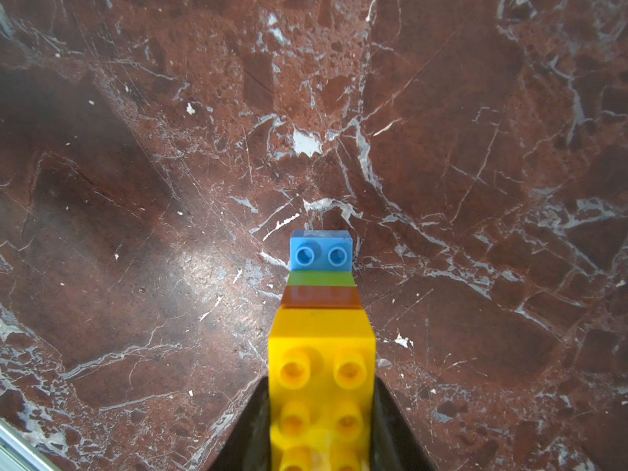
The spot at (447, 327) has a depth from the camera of 8 in.
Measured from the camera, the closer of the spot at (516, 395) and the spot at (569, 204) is the spot at (569, 204).
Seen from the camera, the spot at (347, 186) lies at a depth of 7 in.
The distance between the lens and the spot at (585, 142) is 7 in.
